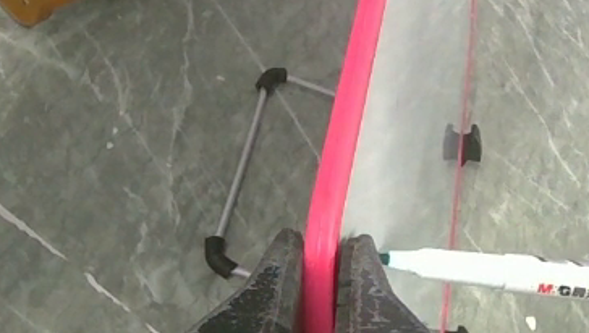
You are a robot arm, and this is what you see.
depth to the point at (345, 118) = 14cm
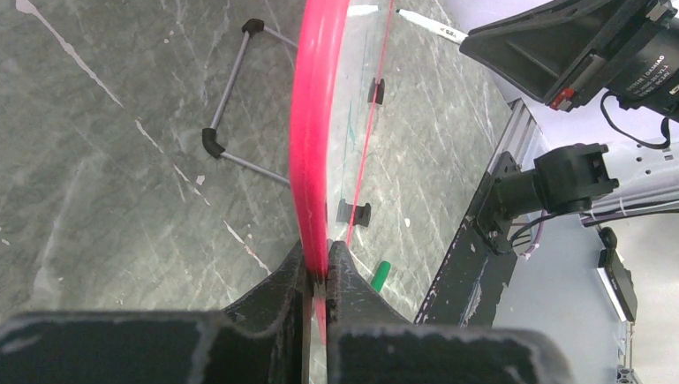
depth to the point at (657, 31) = 24cm
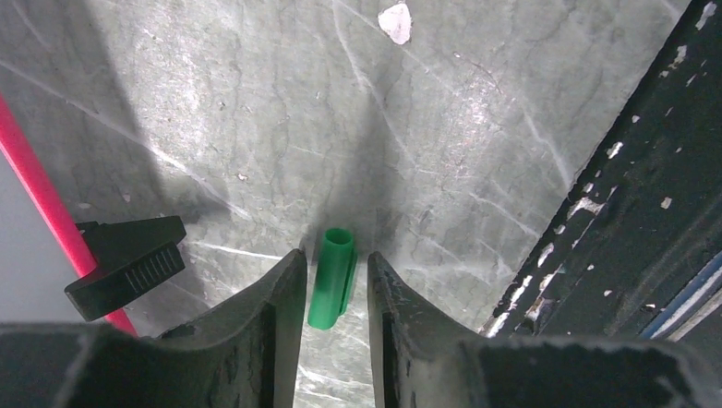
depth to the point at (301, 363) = 18cm
